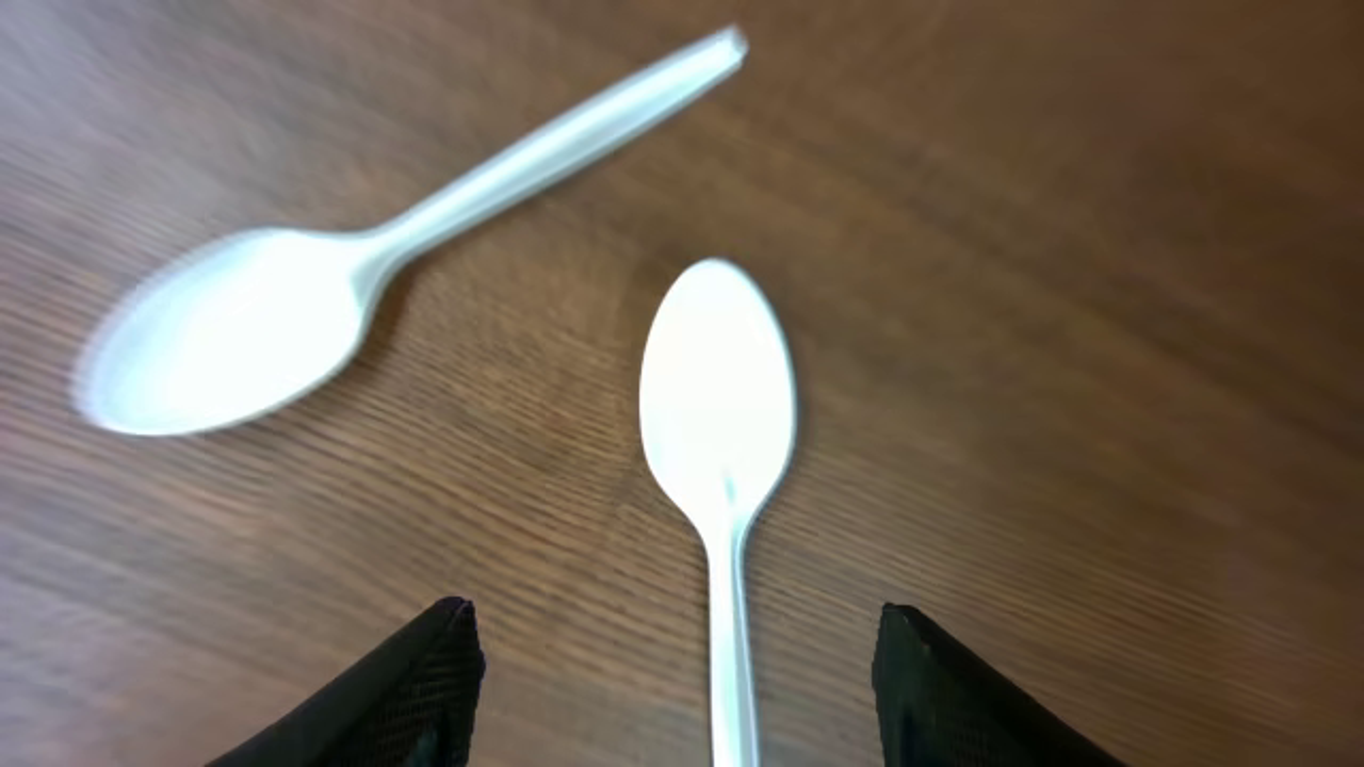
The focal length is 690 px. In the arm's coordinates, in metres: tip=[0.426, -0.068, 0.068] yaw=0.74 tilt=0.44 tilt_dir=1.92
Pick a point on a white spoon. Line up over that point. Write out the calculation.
White spoon: at (235, 331)
Where the gripper would land: (620, 512)
Gap right in the image: about -0.086 m
Gap up in the image: about 0.044 m
Image right, in the arm's axes = (cos(yaw), sin(yaw)) = (cos(0.74), sin(0.74)) = (0.738, 0.674)
Image up, in the arm's axes = (-sin(yaw), cos(yaw)) = (-0.674, 0.738)
Move = gap right * image right + gap up * image up = -0.086 * (0.738, 0.674) + 0.044 * (-0.674, 0.738) = (-0.093, -0.025) m
Target = tip + move = (0.426, -0.068) + (-0.093, -0.025) = (0.333, -0.093) m
Distance to move = sqrt((-0.093)^2 + (-0.025)^2) = 0.096 m
Lined up before moving (within 0.02 m)? 0.096 >= 0.02, so no
